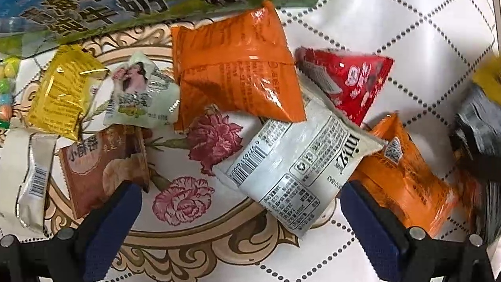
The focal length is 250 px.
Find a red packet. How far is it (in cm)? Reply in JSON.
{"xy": [345, 77], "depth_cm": 16.5}
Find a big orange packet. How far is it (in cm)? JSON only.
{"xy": [238, 70], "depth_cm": 16.2}
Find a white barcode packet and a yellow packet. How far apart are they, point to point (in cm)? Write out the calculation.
White barcode packet: at (297, 165), depth ≈ 16.5 cm
Yellow packet: at (64, 89), depth ≈ 19.5 cm
Offset in the image plane ≈ 22.1 cm
Depth offset = 19.5 − 16.5 = 3.0 cm
Distance = √(offset in the image plane² + depth offset²) = √(22.1² + 3.0²) = 22.3 cm
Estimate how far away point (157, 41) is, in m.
0.21
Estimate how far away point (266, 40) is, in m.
0.16
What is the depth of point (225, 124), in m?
0.19
